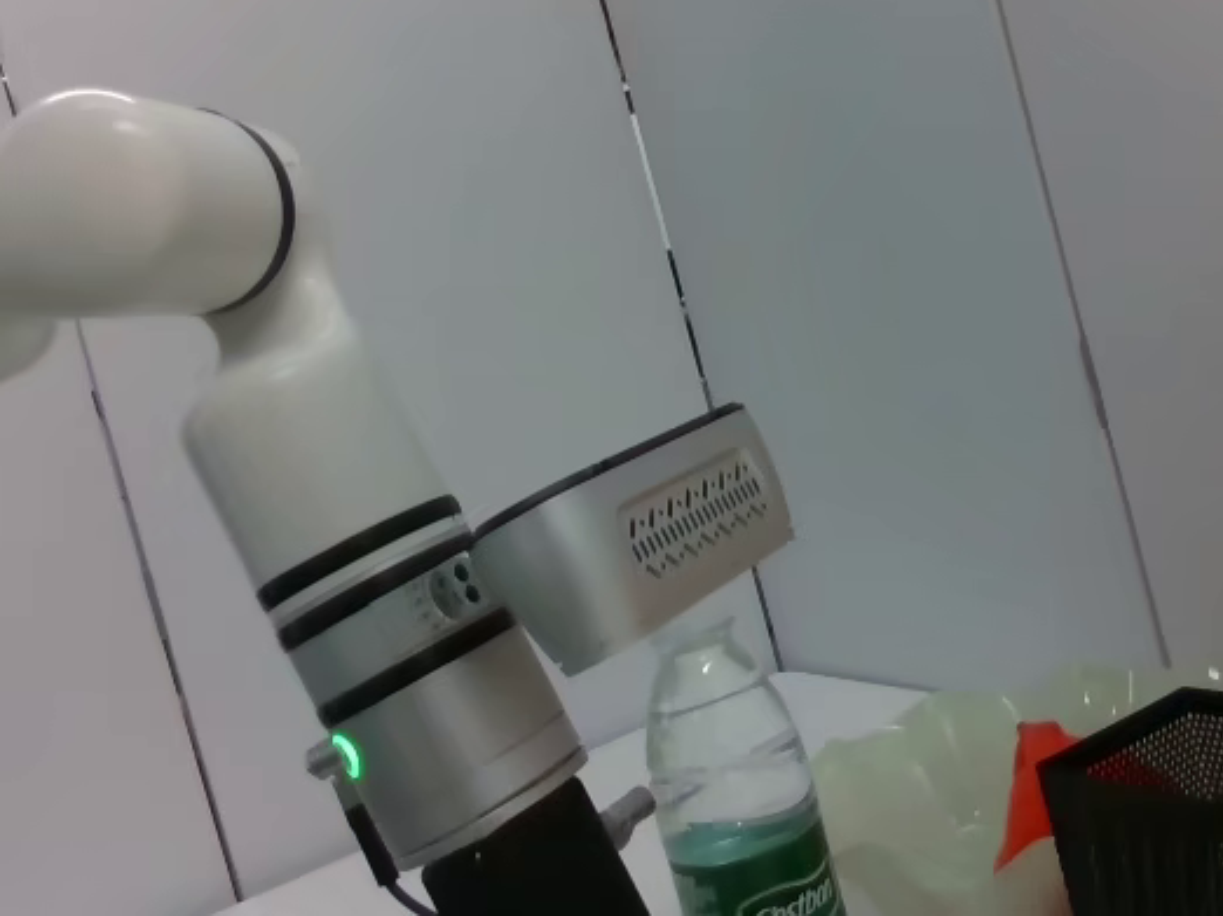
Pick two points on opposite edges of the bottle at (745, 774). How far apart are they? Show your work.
True size ≈ 5.6 cm
Edge pixels: (657, 796), (807, 759)
Size in pixels = √((807 − 657)² + (796 − 759)²) = 154 px
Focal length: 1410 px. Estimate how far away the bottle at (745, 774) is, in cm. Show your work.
Depth = focal length × true size ÷ size in pixels = 1410 × 5.6 ÷ 154 = 51.3 cm
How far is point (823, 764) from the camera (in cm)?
66.4
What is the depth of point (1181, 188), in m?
0.658
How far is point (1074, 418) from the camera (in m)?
0.752
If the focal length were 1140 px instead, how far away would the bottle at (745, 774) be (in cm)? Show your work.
Depth = focal length × true size ÷ size in pixels = 1140 × 5.6 ÷ 154 = 41.5 cm
